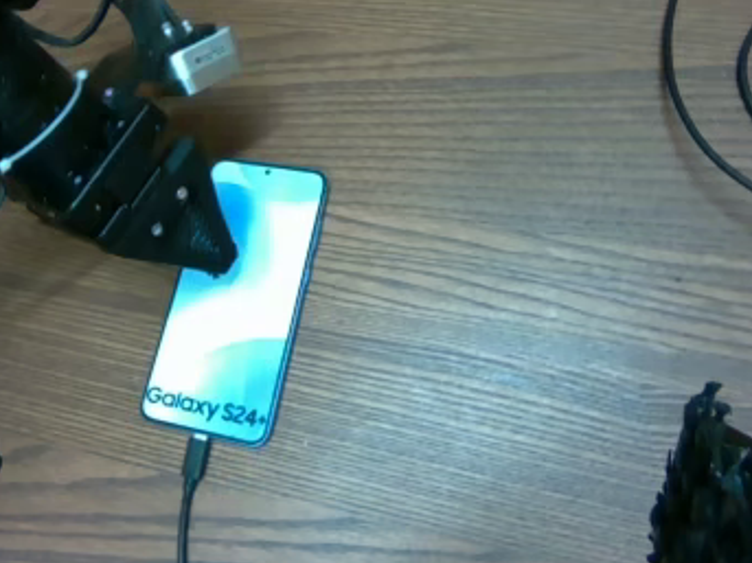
[request] What is the separation between the fingertips and the phone seen at (x=235, y=309)?
A. 17cm
B. 9cm
C. 31cm
D. 5cm
[reply] C. 31cm
